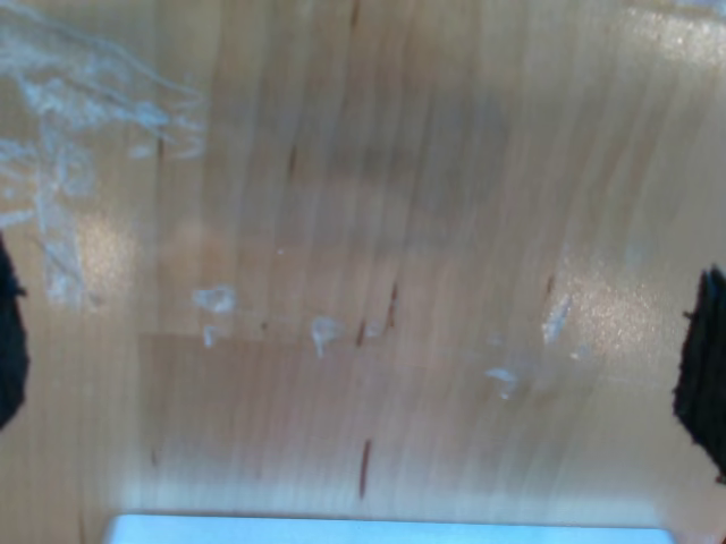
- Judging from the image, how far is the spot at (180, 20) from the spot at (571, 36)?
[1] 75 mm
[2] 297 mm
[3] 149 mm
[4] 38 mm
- [1] 75 mm
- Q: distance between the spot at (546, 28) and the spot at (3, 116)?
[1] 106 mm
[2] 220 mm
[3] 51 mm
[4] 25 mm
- [1] 106 mm
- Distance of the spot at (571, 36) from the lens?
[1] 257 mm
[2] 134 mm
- [2] 134 mm
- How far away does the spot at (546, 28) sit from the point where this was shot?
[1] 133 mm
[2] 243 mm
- [1] 133 mm
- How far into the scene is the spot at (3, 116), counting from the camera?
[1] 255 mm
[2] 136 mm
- [2] 136 mm
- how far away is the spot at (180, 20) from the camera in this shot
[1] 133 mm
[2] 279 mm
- [1] 133 mm
